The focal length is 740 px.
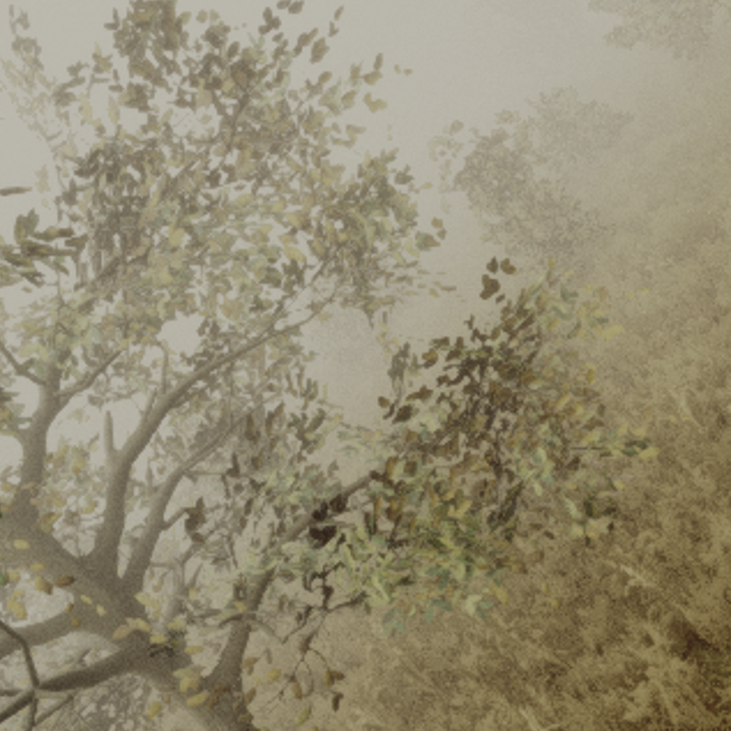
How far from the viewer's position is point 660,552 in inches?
211

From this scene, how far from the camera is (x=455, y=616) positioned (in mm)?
6695

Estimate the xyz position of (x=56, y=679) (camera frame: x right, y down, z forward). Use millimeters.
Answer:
(-1913, 1971, 4839)

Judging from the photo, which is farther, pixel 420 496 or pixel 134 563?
pixel 134 563

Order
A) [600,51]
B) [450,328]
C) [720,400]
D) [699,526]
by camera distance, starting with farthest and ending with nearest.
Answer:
[600,51] > [450,328] > [720,400] > [699,526]

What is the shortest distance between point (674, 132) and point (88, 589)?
38.0 ft

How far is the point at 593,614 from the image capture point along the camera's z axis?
17.0 ft

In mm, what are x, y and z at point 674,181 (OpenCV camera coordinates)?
(4907, -2909, 11212)

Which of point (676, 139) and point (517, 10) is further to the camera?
point (517, 10)

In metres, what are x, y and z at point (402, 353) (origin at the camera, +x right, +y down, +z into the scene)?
(0.38, -0.11, 6.87)

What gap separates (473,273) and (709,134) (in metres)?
8.29

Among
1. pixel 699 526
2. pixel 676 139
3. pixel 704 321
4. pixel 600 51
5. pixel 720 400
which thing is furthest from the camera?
pixel 600 51

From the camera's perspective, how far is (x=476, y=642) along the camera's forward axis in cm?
612

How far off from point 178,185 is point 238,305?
4.60ft

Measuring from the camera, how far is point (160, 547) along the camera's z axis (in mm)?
20188

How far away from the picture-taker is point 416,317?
66.0ft

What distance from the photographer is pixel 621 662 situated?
4.92 m

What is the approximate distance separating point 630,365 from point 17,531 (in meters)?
6.00

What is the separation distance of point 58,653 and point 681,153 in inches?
691

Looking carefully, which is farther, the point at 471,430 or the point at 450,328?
the point at 450,328

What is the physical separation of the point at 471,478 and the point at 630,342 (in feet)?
8.20

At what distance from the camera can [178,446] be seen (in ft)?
26.6

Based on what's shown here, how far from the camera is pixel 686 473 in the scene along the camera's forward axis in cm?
533
